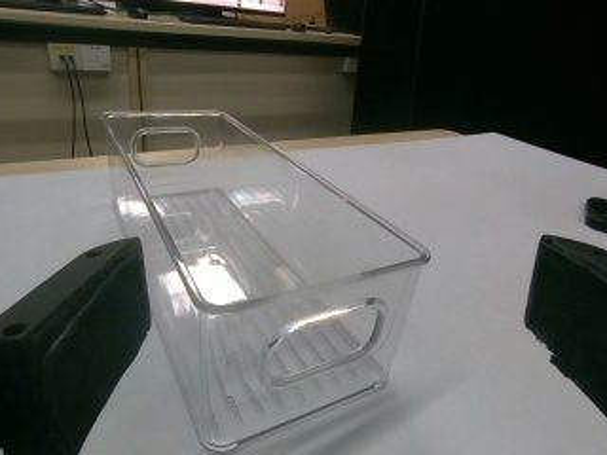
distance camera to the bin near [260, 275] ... 28 centimeters.
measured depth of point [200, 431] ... 16 centimeters.
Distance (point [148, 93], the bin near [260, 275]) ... 140 centimeters.
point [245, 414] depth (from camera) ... 16 centimeters.
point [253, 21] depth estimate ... 178 centimeters.
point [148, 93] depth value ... 147 centimeters.
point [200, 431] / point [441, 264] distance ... 22 centimeters.
